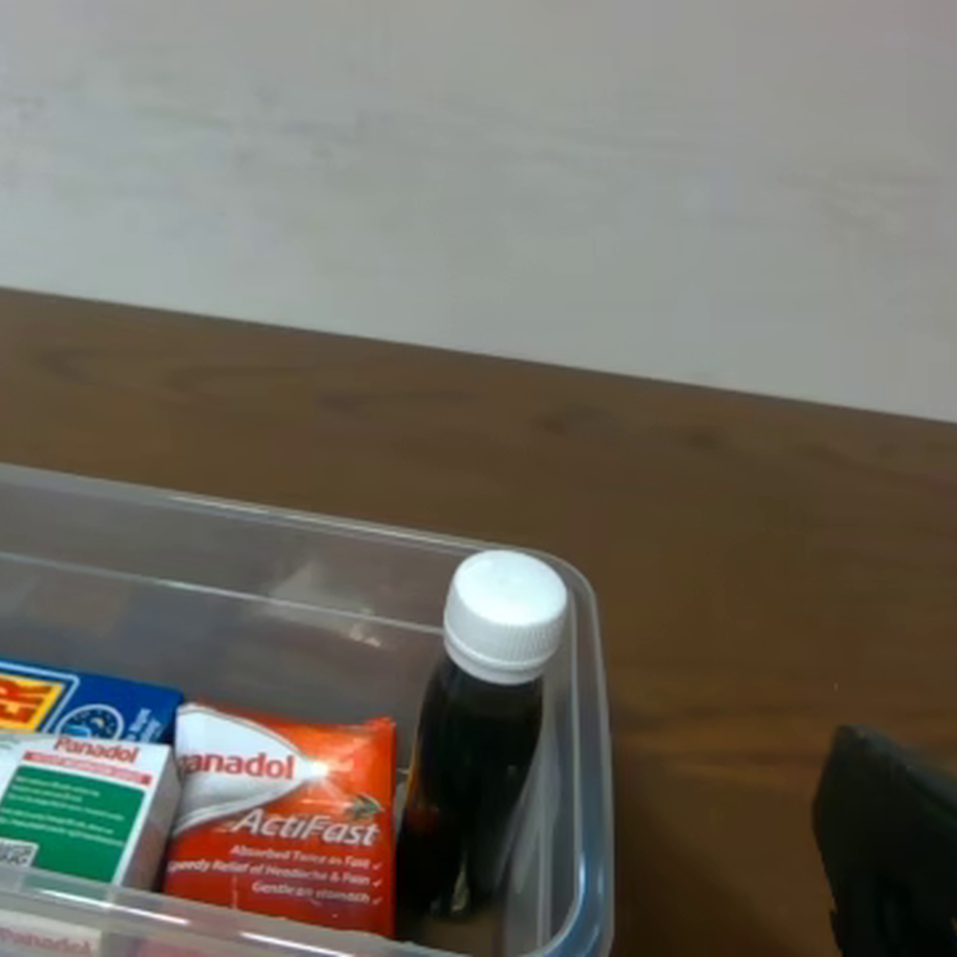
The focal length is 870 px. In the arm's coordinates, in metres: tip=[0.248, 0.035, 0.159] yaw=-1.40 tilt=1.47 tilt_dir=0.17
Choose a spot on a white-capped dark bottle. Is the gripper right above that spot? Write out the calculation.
White-capped dark bottle: at (490, 724)
Spot straight below the gripper: below the image
Offset right in the image: about 0.026 m
Offset up in the image: about 0.092 m
Image right, in the arm's axes = (cos(yaw), sin(yaw)) = (cos(-1.40), sin(-1.40)) = (0.170, -0.985)
Image up, in the arm's axes = (-sin(yaw), cos(yaw)) = (0.985, 0.170)
Move = offset right * image right + offset up * image up = 0.026 * (0.170, -0.985) + 0.092 * (0.985, 0.170) = (0.095, -0.010) m
Goal = tip + move = (0.248, 0.035) + (0.095, -0.010) = (0.343, 0.025) m
Distance to move = sqrt(0.095^2 + (-0.010)^2) = 0.096 m
Lined up (within 0.02 m)? 0.096 >= 0.02, so no
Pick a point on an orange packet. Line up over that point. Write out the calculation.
Orange packet: at (285, 817)
Spot straight below the gripper: below the image
Offset right in the image: about -0.027 m
Offset up in the image: about 0.092 m
Image right, in the arm's axes = (cos(yaw), sin(yaw)) = (cos(-1.40), sin(-1.40)) = (0.170, -0.985)
Image up, in the arm's axes = (-sin(yaw), cos(yaw)) = (0.985, 0.170)
Move = offset right * image right + offset up * image up = -0.027 * (0.170, -0.985) + 0.092 * (0.985, 0.170) = (0.086, 0.042) m
Goal = tip + move = (0.248, 0.035) + (0.086, 0.042) = (0.334, 0.077) m
Distance to move = sqrt(0.086^2 + 0.042^2) = 0.096 m
Lined up before moving (within 0.02 m)? 0.096 >= 0.02, so no
